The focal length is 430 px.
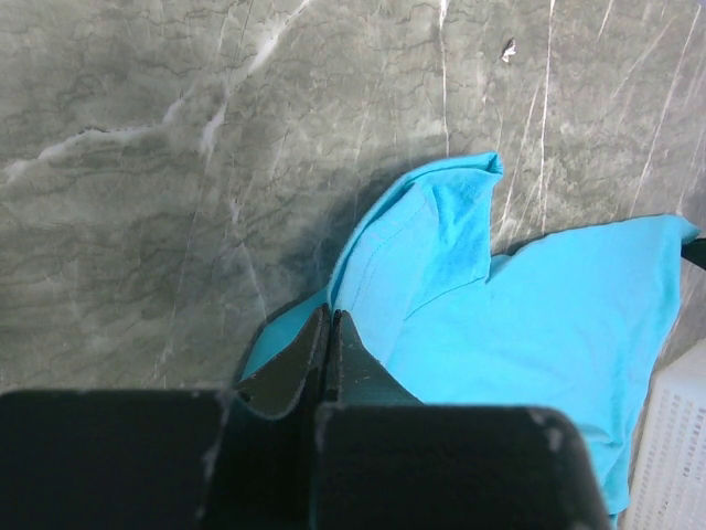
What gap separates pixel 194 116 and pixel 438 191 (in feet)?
0.429

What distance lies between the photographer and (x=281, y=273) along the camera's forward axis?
0.670 ft

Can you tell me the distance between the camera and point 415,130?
231 mm

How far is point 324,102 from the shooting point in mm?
197

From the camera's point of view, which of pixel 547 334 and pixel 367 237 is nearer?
pixel 367 237

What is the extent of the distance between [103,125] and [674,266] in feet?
1.870

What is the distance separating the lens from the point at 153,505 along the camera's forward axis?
0.094ft

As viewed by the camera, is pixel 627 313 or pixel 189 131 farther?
pixel 627 313

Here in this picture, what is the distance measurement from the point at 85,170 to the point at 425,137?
16.4 cm

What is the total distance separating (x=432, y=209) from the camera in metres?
0.239

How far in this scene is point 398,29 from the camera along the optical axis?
210 millimetres

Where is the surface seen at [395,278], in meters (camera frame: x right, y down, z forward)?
(0.023, 0.006, 0.228)

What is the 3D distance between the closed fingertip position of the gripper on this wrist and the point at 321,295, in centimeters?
6.9

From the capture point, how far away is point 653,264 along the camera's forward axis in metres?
0.463

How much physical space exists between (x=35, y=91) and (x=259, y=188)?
83 millimetres

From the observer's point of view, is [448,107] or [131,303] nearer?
[131,303]

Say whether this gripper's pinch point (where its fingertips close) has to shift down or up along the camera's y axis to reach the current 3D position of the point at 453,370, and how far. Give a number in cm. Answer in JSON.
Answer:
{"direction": "down", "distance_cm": 5.2}

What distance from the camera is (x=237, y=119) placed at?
175 mm

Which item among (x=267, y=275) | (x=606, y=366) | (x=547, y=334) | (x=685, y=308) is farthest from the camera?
(x=685, y=308)

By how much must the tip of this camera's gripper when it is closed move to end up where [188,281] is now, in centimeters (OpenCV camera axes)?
(-6.2, -1.2, 3.0)

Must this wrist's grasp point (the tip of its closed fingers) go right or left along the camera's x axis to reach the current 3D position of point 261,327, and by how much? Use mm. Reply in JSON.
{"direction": "left", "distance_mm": 37}

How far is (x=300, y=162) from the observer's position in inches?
7.74

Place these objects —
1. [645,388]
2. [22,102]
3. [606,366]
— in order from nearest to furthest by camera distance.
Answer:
[22,102], [606,366], [645,388]

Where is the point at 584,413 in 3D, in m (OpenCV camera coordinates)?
(0.240, 0.150, 0.442)

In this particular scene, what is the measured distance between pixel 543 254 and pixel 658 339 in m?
0.304

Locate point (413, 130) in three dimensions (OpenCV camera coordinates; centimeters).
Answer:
(3.3, -7.3, 23.1)

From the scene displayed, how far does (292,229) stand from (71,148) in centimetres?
9.1
